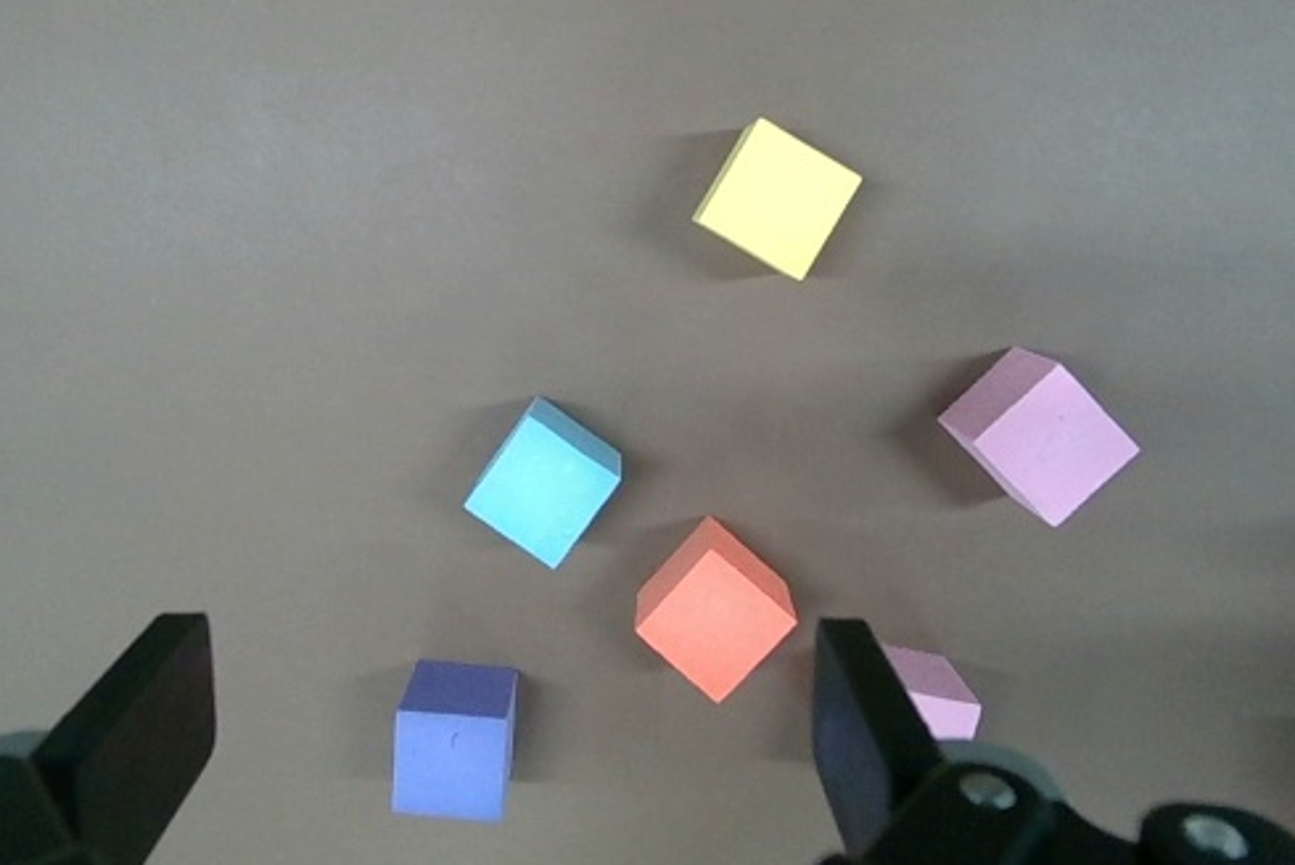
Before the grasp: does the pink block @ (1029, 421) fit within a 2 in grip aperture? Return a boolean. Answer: False
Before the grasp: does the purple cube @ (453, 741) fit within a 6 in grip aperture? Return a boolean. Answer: True
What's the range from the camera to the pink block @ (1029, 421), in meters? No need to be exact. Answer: Approx. 0.52 m.
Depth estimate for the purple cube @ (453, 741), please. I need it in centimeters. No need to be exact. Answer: Approx. 55 cm.
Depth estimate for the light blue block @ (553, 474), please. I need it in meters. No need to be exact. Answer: Approx. 0.54 m.
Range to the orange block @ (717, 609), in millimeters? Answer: Approx. 537 mm.
